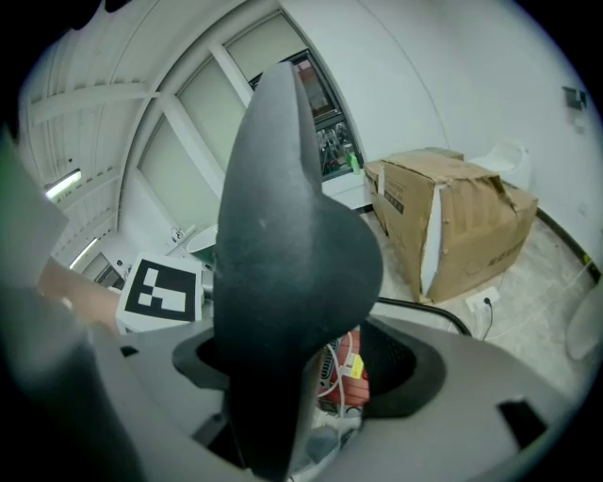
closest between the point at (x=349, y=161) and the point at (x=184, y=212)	The point at (x=349, y=161).
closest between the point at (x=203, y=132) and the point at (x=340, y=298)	The point at (x=340, y=298).
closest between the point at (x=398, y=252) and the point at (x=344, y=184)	The point at (x=398, y=252).
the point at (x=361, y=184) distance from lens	1.37 metres.
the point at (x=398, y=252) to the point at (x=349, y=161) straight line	1.23 metres.
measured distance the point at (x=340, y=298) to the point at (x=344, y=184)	1.54 metres.
